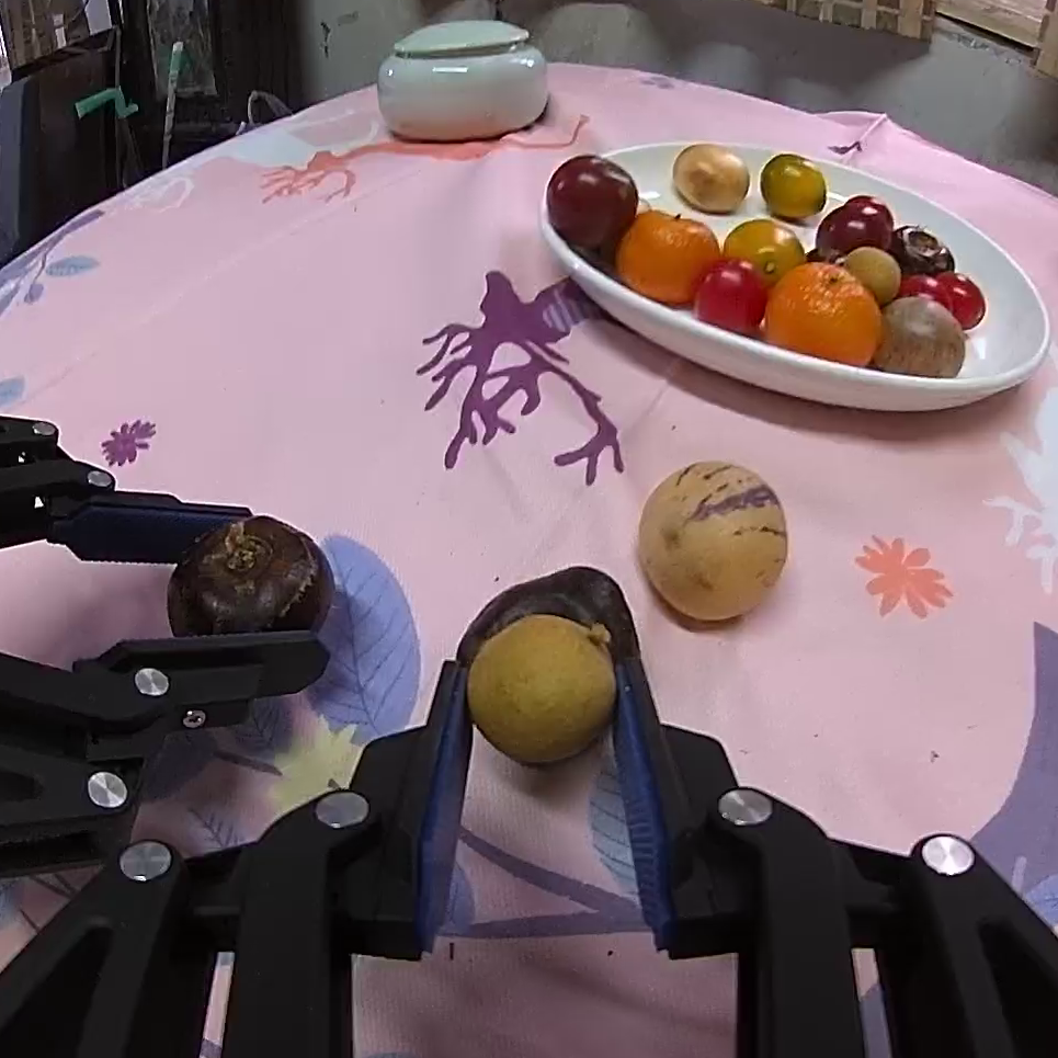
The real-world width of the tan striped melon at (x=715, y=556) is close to 3.9 cm.
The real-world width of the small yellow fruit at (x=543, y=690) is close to 2.5 cm.
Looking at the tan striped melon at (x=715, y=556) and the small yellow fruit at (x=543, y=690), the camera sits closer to the small yellow fruit.
